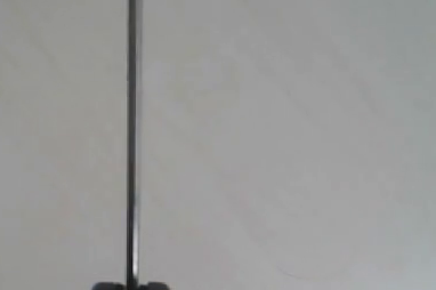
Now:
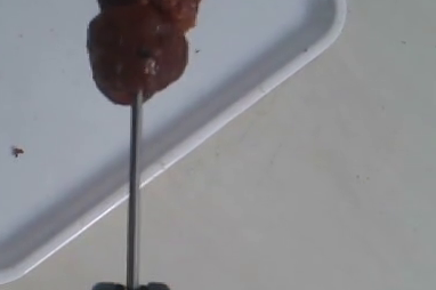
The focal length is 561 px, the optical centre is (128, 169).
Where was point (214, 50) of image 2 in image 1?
out of view
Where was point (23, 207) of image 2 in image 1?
out of view
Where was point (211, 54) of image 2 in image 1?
out of view
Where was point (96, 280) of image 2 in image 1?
out of view
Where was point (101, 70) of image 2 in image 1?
moved
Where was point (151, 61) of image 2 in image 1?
moved
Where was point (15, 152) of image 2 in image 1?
out of view
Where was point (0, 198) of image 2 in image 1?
out of view
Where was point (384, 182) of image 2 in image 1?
out of view
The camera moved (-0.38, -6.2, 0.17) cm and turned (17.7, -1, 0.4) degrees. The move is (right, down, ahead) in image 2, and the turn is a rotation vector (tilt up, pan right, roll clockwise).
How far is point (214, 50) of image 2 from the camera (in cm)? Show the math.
Same point in image 1: out of view, so can't triangulate
Depth by eye ~ 31.1 cm
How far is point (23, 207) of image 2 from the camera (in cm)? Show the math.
Same point in image 1: out of view, so can't triangulate
Depth by eye ~ 28.3 cm
